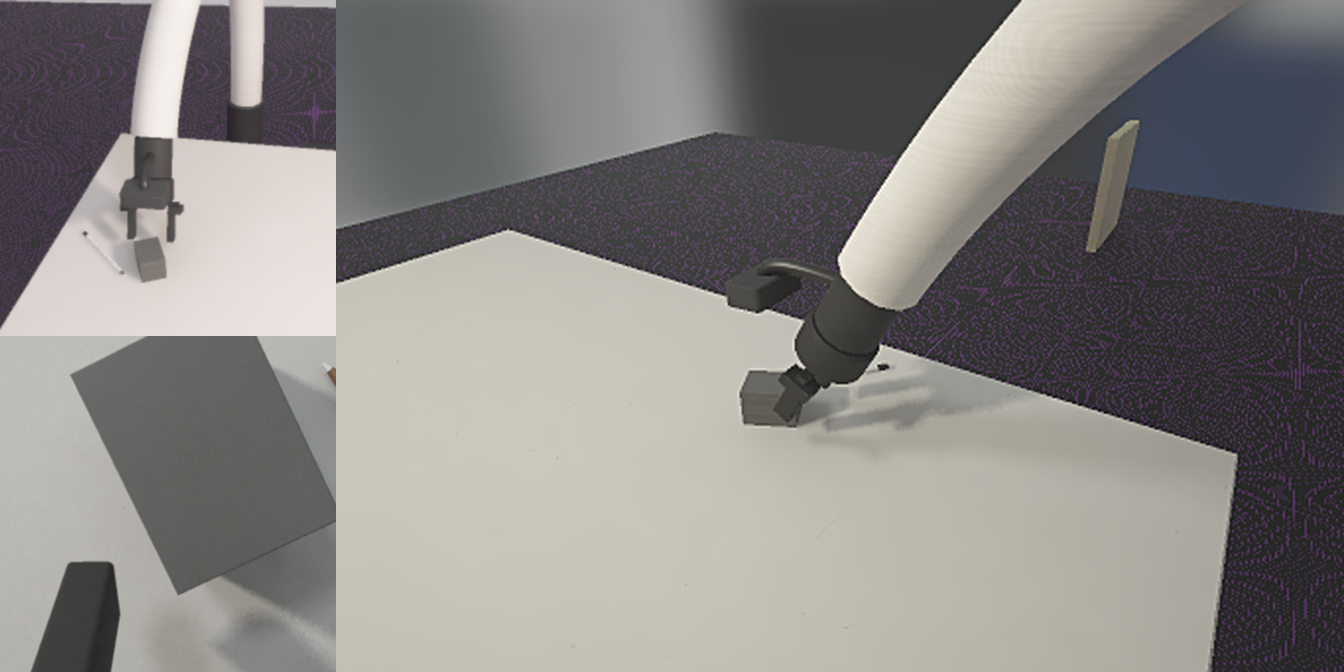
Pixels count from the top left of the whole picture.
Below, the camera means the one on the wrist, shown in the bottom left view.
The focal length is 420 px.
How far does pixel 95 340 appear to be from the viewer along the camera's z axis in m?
0.128

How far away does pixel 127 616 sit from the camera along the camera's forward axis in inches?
5.34

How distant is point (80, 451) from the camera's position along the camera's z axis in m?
0.132

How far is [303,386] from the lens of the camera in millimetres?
125

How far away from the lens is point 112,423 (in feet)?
0.299

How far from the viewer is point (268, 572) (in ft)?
0.430

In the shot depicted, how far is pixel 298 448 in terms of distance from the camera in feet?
0.290
